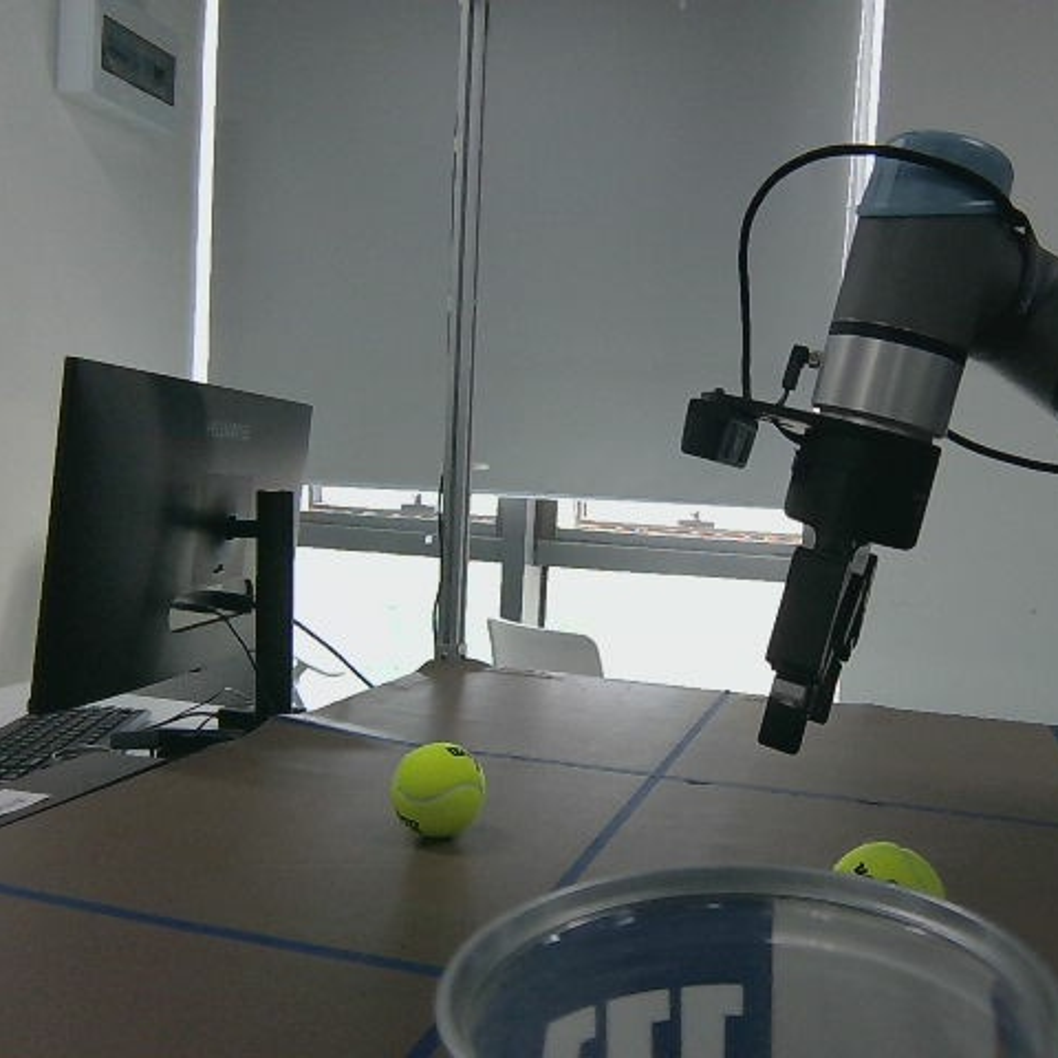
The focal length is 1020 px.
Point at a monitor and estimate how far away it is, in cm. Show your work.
Position in the image: (177, 472)
Edge pixels: (161, 686), (192, 381)
Size in pixels = sqrt((192 - 161)**2 + (686 - 381)**2) = 307 px
Actual size ~ 32.2 cm
Depth = focal length * actual size / size in pixels = 1020 * 32.2 / 307 = 107.0 cm
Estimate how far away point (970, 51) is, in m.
2.42
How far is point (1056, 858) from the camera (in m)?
0.79
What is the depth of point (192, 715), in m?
1.37
